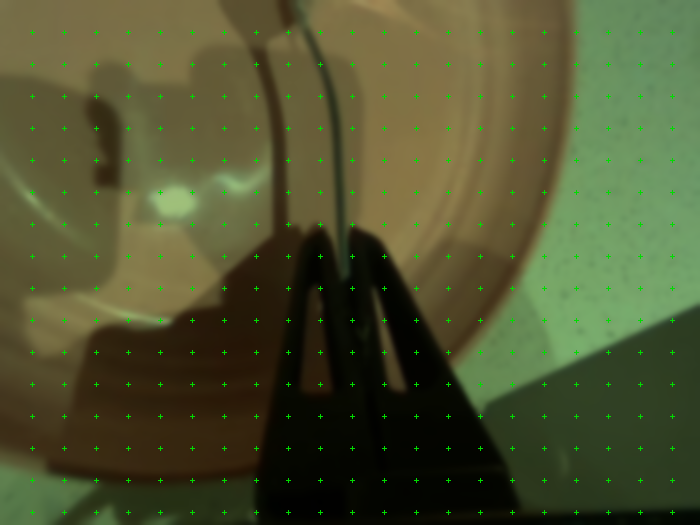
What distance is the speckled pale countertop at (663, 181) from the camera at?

Roughly 223 mm

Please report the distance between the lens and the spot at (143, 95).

Roughly 118 mm

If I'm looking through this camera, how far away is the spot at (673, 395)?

Roughly 439 mm

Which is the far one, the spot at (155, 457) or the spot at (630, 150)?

The spot at (630, 150)

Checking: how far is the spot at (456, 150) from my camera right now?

Roughly 159 mm

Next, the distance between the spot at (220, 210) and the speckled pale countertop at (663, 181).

Roughly 200 mm

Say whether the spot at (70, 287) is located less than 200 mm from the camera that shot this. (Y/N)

Y

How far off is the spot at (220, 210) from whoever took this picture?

Roughly 128 mm

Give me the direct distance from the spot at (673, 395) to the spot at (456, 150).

Roughly 405 mm

